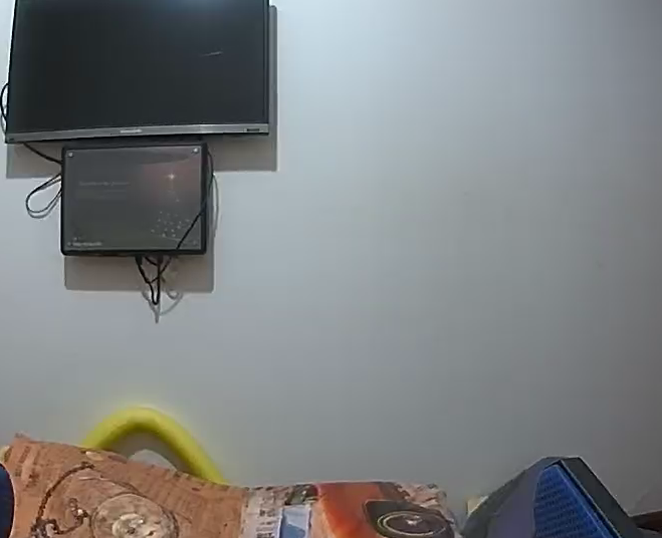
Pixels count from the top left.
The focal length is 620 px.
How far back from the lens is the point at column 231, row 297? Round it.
Estimated at 163cm.

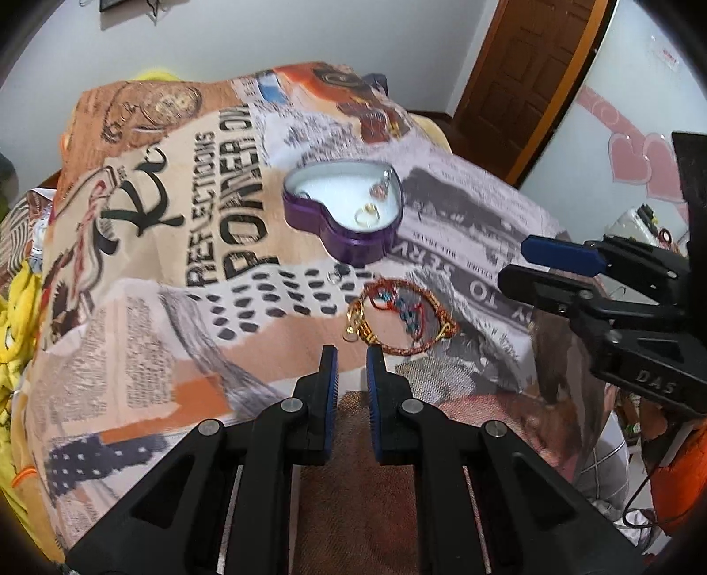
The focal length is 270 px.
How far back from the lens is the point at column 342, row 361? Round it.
Estimated at 15cm.

